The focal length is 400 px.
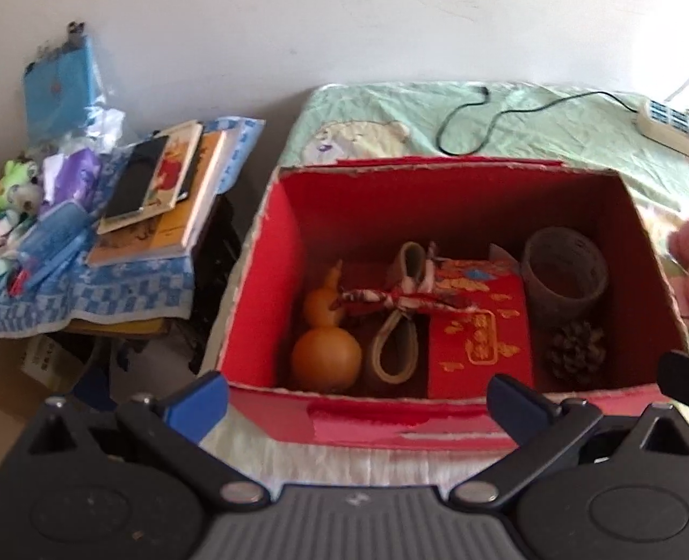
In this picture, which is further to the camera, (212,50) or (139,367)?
(139,367)

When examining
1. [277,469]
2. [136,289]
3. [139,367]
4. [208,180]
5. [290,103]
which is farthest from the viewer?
[139,367]

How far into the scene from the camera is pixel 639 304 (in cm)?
24.4

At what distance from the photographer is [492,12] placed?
511mm

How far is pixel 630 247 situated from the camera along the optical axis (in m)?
0.260

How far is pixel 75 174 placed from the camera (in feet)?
1.985

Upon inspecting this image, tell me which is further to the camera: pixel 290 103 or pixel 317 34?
pixel 290 103

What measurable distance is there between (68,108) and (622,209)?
921 mm

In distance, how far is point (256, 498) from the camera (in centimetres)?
5.9

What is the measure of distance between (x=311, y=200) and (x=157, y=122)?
0.630m

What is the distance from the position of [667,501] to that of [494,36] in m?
0.698

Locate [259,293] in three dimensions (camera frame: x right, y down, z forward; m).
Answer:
(-0.062, 0.010, 0.290)

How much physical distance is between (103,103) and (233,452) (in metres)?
0.715

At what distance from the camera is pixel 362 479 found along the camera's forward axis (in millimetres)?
296

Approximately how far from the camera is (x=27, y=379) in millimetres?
952

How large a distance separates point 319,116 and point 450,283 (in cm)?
40.7

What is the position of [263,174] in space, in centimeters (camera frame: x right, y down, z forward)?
(-18.3, -23.7, 86.5)

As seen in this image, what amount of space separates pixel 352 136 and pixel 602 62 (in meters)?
0.482

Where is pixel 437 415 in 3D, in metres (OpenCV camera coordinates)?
(0.050, 0.074, 0.205)

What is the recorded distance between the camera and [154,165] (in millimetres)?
555

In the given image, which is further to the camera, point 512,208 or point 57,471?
point 512,208

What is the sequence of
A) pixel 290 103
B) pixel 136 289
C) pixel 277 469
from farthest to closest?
pixel 290 103 → pixel 136 289 → pixel 277 469

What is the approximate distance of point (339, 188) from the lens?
1.097 feet
